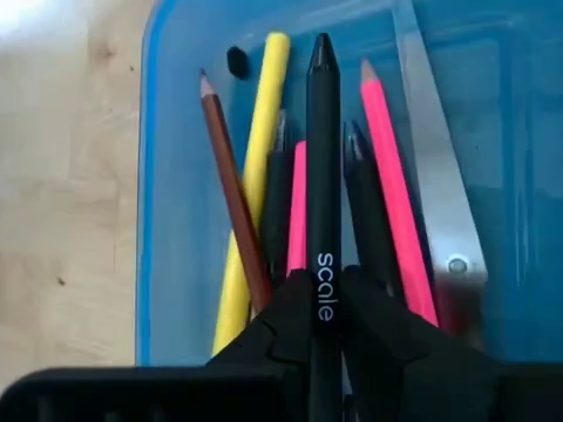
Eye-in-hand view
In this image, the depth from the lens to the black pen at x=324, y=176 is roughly 4 in.
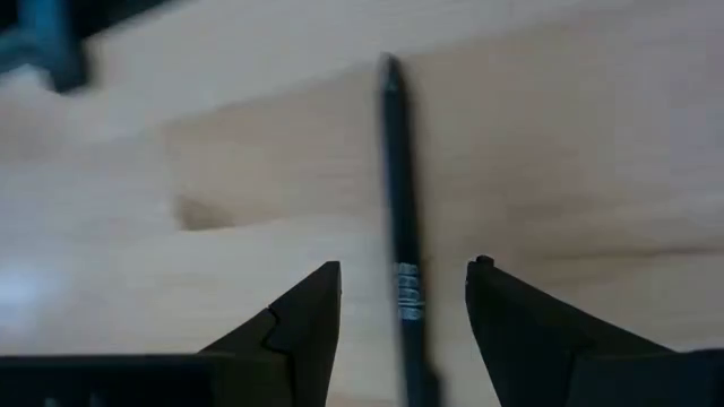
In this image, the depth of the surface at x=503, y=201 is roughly 5 in.
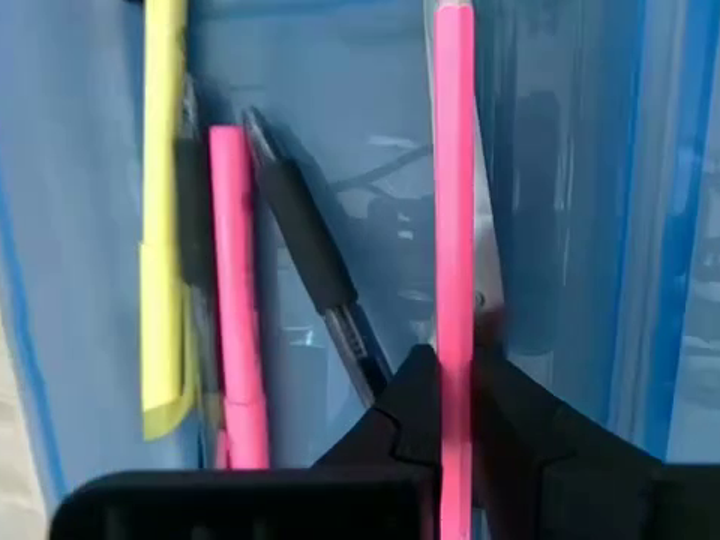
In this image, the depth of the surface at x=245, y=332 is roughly 5 in.
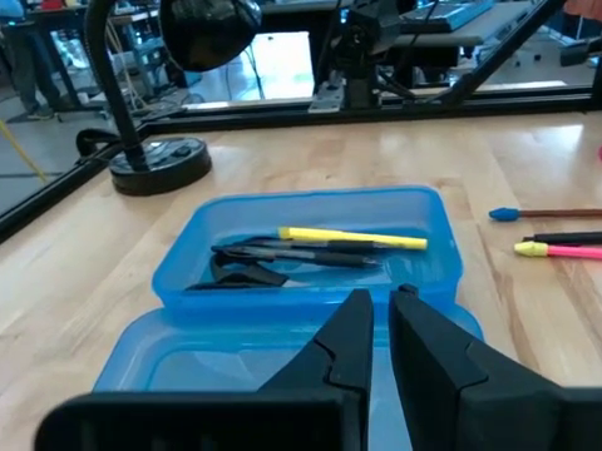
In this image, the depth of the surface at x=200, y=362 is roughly 10 in.
